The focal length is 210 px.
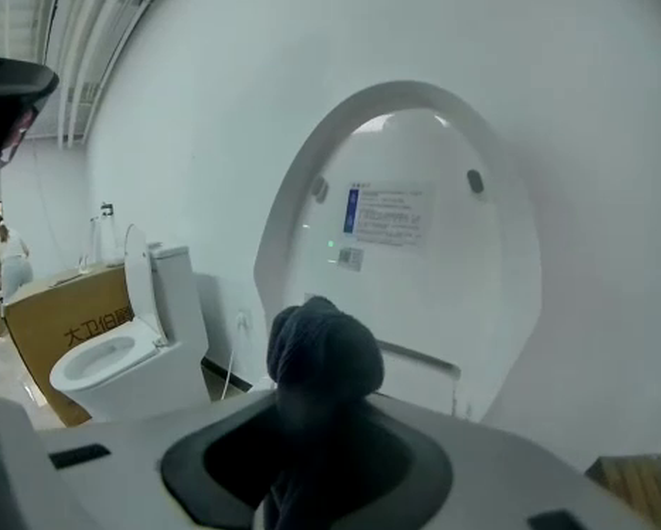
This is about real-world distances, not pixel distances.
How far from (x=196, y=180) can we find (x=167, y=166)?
26.9 cm

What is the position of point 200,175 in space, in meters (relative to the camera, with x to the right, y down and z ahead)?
(-0.447, -0.327, 0.649)

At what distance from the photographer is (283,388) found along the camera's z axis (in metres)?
0.082

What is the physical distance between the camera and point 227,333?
0.779 metres

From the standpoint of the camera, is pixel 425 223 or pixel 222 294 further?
pixel 222 294

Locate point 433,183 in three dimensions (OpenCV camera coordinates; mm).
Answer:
(150, -119, 293)

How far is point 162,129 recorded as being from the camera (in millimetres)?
738

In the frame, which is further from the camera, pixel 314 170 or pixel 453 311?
pixel 314 170

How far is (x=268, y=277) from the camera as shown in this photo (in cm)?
37.5

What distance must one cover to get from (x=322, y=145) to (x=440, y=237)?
0.843ft

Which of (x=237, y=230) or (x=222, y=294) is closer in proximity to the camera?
(x=237, y=230)

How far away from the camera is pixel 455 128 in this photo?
0.884 feet

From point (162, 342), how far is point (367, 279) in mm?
711

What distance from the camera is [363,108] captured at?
0.335 metres

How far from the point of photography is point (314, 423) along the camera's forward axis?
7.9cm

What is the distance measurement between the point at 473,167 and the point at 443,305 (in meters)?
0.199

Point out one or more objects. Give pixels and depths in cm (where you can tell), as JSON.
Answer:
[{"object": "cloth", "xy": [326, 345]}, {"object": "lid", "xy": [418, 228], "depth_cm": 30.8}]

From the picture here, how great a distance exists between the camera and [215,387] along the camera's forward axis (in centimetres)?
87.1
